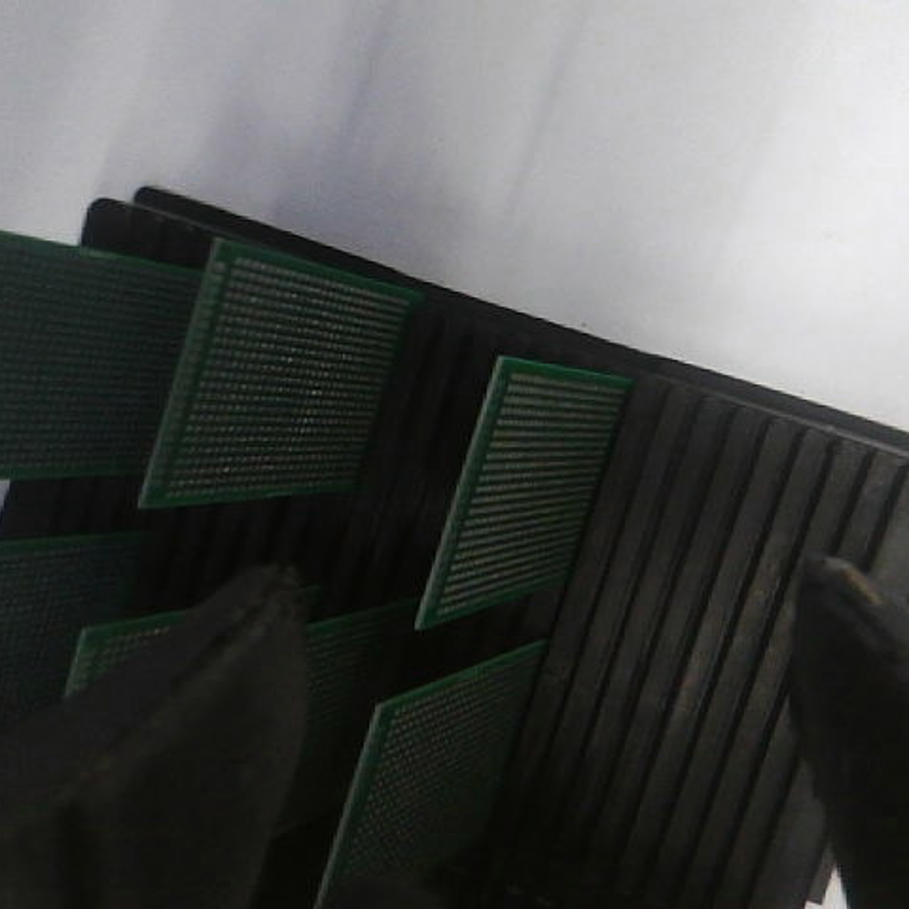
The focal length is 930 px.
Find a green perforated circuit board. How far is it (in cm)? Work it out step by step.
Location: (548, 417)
Edges: (490, 604), (565, 368)
Apparent size = √((565 − 490)² + (604 − 368)²) = 248 px
True size ≈ 5.9 cm
Distance from the camera = focal length × true size / apparent size = 930 × 5.9 / 248 = 22.1 cm
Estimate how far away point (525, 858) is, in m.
0.268
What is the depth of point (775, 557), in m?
0.253
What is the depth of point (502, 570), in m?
0.221
